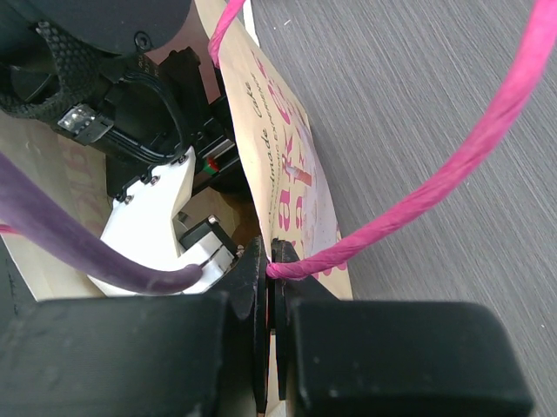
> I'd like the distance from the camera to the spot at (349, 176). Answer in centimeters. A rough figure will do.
About 38 centimeters from the camera.
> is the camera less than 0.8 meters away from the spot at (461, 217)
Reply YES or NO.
YES.
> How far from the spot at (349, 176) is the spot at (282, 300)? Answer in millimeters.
It's about 311 millimeters.
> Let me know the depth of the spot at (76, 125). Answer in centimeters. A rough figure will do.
Around 16 centimeters.
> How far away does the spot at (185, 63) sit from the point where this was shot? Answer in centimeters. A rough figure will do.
Close to 20 centimeters.
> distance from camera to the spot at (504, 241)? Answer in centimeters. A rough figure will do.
The depth is 35 centimeters.
